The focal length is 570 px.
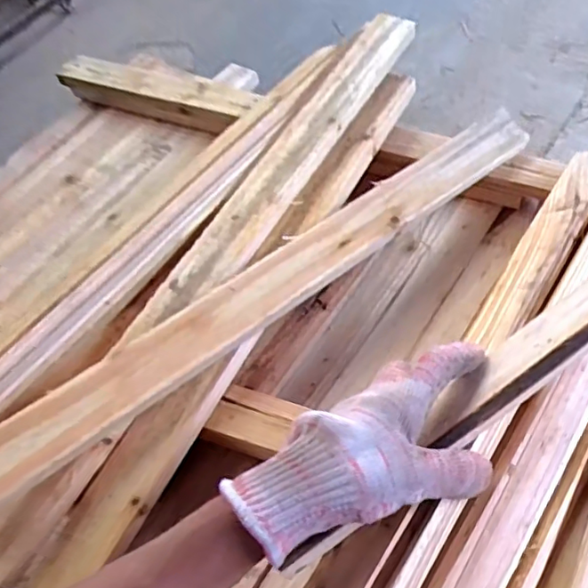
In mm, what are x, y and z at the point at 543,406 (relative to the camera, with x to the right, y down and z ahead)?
(167, 74, 354)

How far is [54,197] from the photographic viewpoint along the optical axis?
709 mm

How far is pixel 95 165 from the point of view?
2.424ft

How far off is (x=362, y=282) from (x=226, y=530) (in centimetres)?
31.1

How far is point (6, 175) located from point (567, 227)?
59.2cm

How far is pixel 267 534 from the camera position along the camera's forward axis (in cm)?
27.5

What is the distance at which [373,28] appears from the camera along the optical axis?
653 mm

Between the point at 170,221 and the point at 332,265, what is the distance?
0.479ft

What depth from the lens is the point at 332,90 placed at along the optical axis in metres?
0.604

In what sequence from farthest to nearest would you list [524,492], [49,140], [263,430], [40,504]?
[49,140] > [263,430] > [40,504] > [524,492]

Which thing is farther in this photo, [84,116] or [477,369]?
[84,116]

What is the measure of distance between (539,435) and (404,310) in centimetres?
19.5

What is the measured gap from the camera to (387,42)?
0.637 meters

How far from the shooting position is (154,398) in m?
0.430

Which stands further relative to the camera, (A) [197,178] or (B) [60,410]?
(A) [197,178]

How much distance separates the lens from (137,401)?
0.421m

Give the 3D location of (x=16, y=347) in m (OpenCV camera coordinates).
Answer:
(-0.195, 0.047, 0.469)

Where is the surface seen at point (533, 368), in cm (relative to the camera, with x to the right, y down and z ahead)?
(14.9, 4.5, 33.3)

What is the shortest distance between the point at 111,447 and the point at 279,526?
18.6 centimetres

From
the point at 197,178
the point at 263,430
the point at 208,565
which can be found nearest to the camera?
the point at 208,565

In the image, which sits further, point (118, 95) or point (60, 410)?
point (118, 95)

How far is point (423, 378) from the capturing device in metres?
0.326

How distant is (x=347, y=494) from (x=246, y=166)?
35.7 cm
